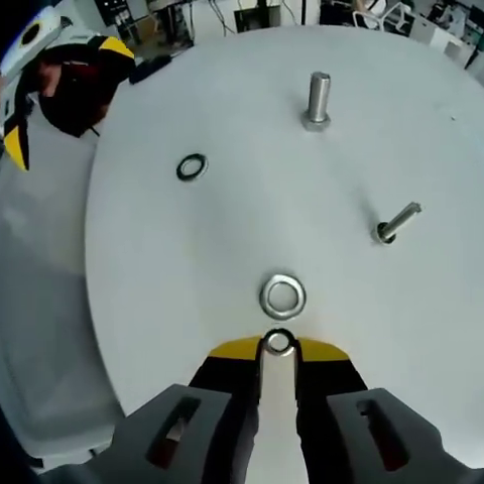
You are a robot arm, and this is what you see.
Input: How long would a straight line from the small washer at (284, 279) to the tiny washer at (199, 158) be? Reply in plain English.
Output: 0.151 metres
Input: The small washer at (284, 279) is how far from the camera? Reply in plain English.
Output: The small washer at (284, 279) sits about 0.164 metres away.
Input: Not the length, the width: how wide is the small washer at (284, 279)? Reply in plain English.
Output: Something like 0.035 metres.
